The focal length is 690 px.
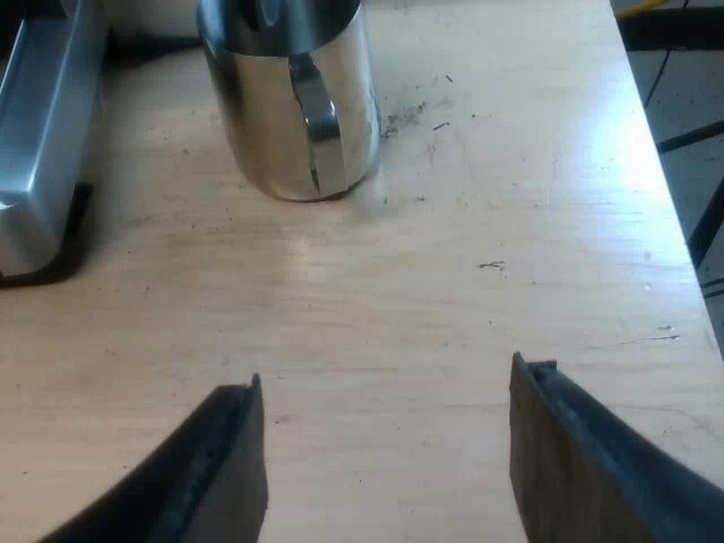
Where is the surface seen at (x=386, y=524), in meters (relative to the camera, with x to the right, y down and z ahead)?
(0.005, 0.092, 0.266)

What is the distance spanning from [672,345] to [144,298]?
9.46 inches

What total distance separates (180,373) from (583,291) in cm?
18.5

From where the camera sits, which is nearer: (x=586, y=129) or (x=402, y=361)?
(x=402, y=361)

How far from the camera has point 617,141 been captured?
363mm

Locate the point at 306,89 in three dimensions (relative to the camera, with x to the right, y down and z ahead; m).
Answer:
(-0.027, -0.080, 0.285)

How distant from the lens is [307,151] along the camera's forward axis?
31.8cm

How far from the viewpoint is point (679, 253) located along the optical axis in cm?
32.3

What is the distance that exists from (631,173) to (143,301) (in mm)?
249

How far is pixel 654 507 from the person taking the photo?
0.079 m

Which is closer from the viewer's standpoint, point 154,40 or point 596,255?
point 596,255

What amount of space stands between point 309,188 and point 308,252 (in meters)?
0.032

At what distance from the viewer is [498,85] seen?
0.392m

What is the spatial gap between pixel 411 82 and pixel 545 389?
1.043ft

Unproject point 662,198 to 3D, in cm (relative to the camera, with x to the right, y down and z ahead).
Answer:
(14.2, -4.2, 34.1)

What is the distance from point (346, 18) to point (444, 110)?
0.274 feet

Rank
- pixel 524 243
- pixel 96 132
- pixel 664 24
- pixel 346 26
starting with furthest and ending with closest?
pixel 664 24 → pixel 96 132 → pixel 524 243 → pixel 346 26

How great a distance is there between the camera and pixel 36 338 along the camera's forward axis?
12.69 inches

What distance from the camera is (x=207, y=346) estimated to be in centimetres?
31.4

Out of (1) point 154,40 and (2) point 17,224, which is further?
(1) point 154,40

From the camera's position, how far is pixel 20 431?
0.976 feet

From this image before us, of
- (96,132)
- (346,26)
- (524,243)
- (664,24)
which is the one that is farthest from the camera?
(664,24)

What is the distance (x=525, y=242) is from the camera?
0.332 metres
